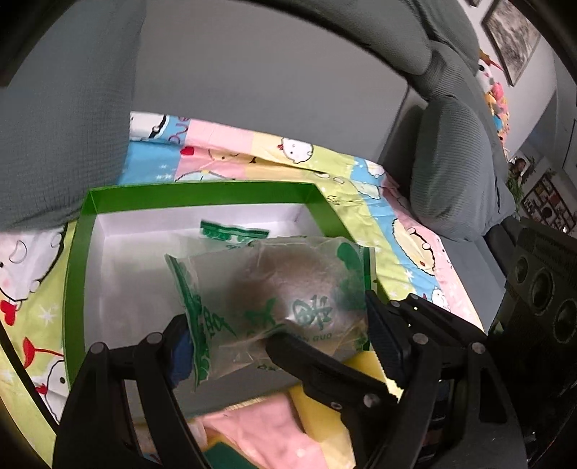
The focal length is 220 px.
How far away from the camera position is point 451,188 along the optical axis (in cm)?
40.3

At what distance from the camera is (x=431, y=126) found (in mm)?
409

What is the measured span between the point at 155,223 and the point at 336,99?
41.6 cm

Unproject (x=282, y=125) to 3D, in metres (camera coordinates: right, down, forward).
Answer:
(-0.015, -0.219, 0.402)

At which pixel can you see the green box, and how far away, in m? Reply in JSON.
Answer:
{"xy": [202, 193], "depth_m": 0.217}

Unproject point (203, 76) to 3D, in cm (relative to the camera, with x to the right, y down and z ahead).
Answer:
(-15.0, -27.6, 28.8)

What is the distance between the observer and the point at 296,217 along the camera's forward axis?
1.023 feet

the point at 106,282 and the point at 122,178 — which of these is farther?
the point at 122,178

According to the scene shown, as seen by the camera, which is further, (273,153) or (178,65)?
(273,153)

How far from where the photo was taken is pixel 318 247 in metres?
0.102

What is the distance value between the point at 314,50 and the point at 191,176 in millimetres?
335

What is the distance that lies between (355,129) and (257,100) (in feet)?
0.784

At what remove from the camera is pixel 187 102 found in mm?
309

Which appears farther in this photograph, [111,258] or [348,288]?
[111,258]

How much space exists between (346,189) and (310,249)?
1.226 ft

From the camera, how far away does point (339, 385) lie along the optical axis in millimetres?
67

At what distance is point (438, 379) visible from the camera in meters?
0.048

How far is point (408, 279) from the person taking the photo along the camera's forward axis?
0.336m
